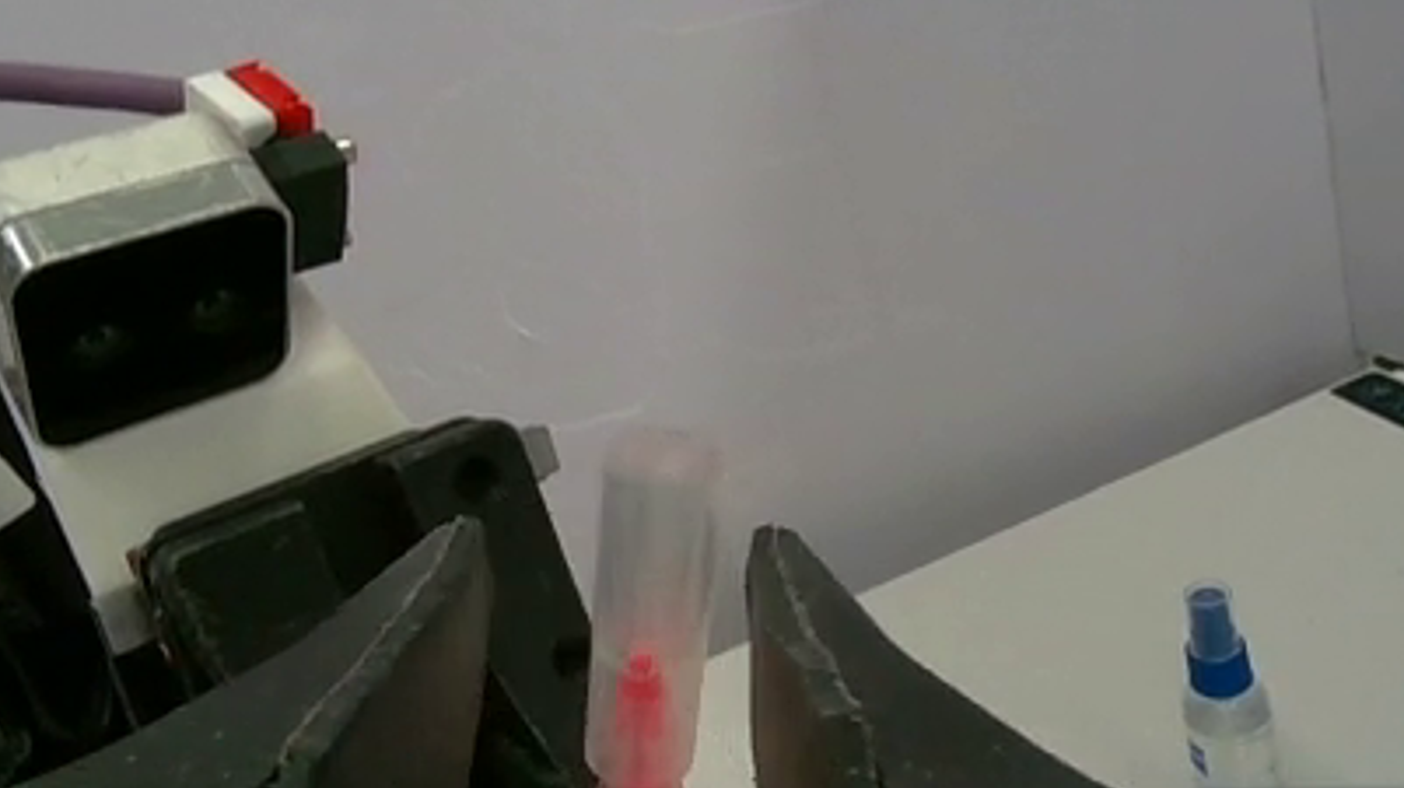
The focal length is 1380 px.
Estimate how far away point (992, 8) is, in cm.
74.4
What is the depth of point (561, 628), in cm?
21.2
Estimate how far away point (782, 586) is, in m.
0.125
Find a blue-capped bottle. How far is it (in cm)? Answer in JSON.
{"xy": [1227, 712], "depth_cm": 50.5}
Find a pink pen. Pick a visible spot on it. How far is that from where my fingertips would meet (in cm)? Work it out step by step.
Where the fingertips would meet: at (615, 562), depth ≈ 14.9 cm
Pink pen: at (652, 548), depth ≈ 14.2 cm
Forward = object depth - fingertip depth = 14.2 - 14.9 = -0.7 cm
Right of the fingertips ≈ 0.4 cm
Down from the fingertips ≈ -0.2 cm
Straight-line distance = √(forward² + right² + down²) = √((-0.7)² + 0.4² + (-0.2)²) = 0.8 cm
